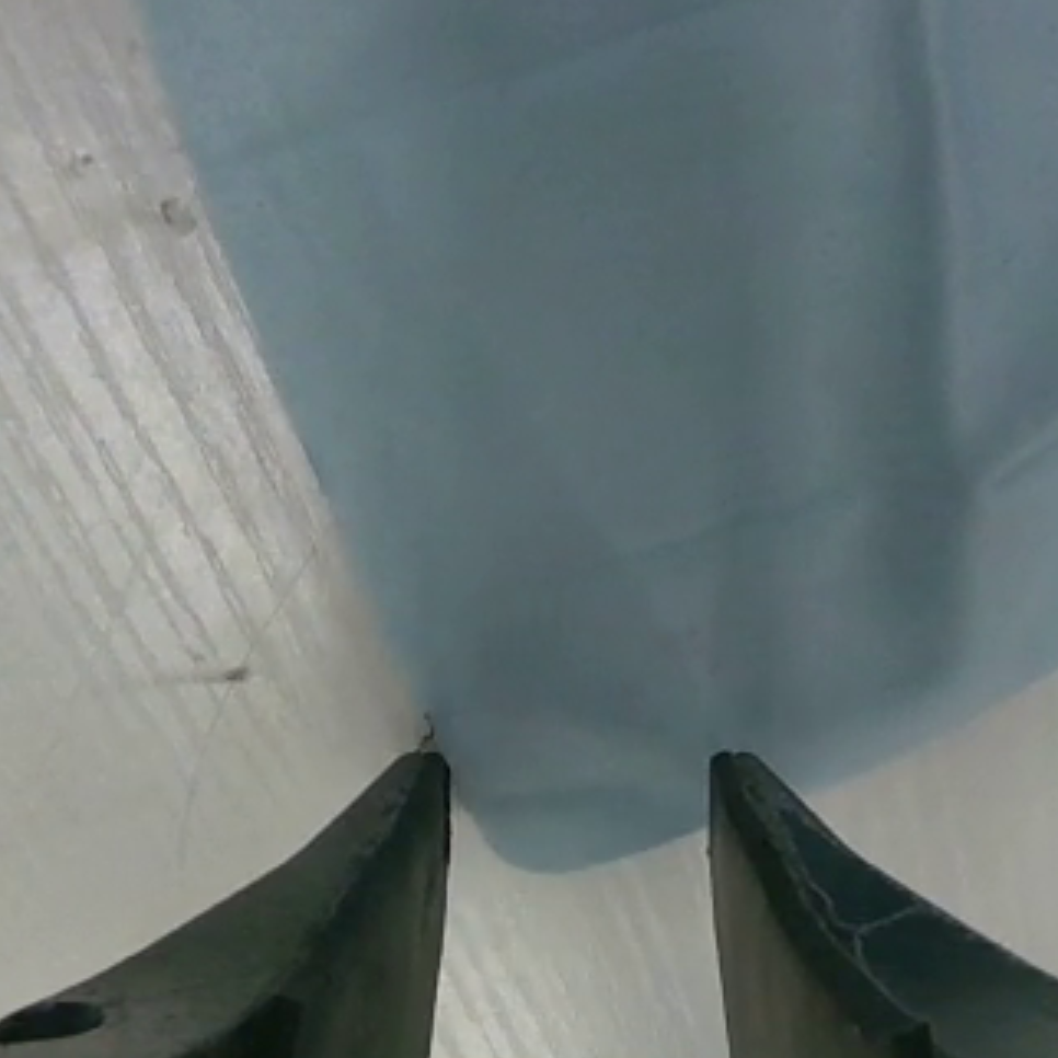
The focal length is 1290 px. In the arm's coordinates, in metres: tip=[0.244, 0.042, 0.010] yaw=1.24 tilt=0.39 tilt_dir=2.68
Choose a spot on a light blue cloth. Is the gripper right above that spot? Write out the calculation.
Light blue cloth: at (809, 267)
Spot straight below the gripper: (578, 760)
Offset right in the image ~ 0.023 m
Offset up in the image ~ 0.057 m
Image right, in the arm's axes = (cos(yaw), sin(yaw)) = (cos(1.24), sin(1.24)) = (0.325, 0.946)
Image up, in the arm's axes = (-sin(yaw), cos(yaw)) = (-0.946, 0.325)
Move = offset right * image right + offset up * image up = 0.023 * (0.325, 0.946) + 0.057 * (-0.946, 0.325) = (-0.046, 0.040) m
Target = tip + move = (0.244, 0.042) + (-0.046, 0.040) = (0.198, 0.082) m
Length of the move = sqrt((-0.046)**2 + 0.040**2) = 0.061 m
Lined up (within 0.02 m)? 0.061 >= 0.02, so no
